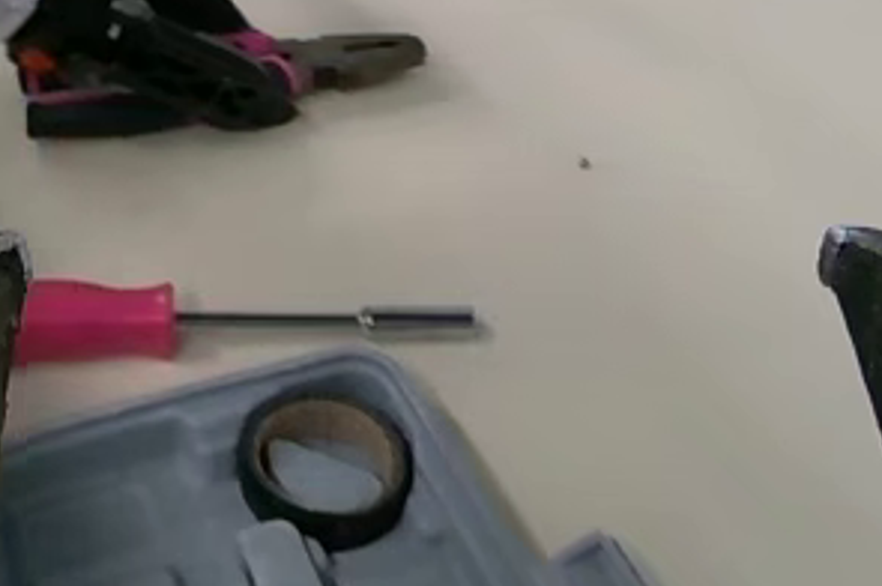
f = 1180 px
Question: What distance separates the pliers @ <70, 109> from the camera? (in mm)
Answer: 413

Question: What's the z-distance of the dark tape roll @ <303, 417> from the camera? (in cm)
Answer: 30.7

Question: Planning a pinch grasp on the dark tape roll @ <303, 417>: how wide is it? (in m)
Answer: 0.044

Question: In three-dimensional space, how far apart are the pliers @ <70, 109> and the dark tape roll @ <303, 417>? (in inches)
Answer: 6.4

